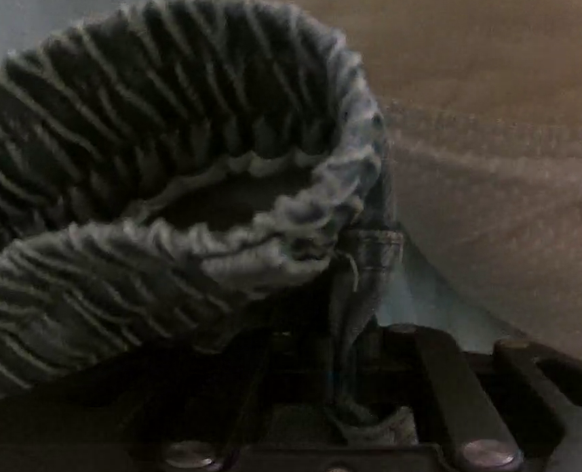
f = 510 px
Prompt: which one closer to camera, pixel <380, 34> or pixel <557, 406>?
Response: pixel <557, 406>

Prompt: which one closer to camera, pixel <102, 3> or pixel <2, 49>?
Response: pixel <2, 49>

Prompt: What's the straight distance from pixel <564, 244> over to pixel <579, 212> (inches)? Leave out the unit.
Response: 0.5

